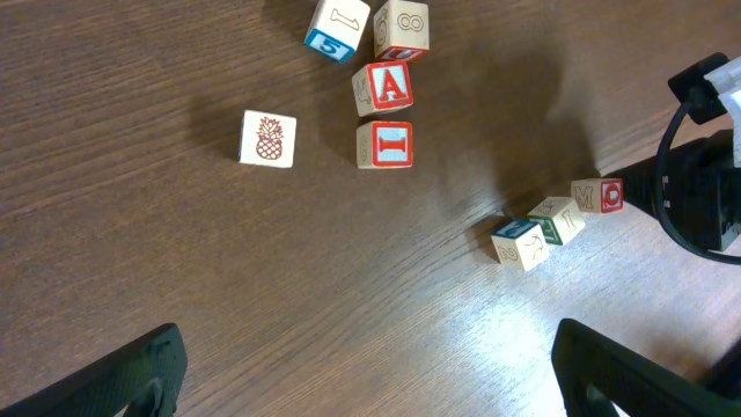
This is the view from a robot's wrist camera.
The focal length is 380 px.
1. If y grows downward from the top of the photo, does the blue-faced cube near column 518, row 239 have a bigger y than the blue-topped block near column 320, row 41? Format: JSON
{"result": "yes"}
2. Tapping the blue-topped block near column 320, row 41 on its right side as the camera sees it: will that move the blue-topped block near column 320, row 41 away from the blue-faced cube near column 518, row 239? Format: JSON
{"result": "yes"}
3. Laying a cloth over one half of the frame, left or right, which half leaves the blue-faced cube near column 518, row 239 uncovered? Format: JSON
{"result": "left"}
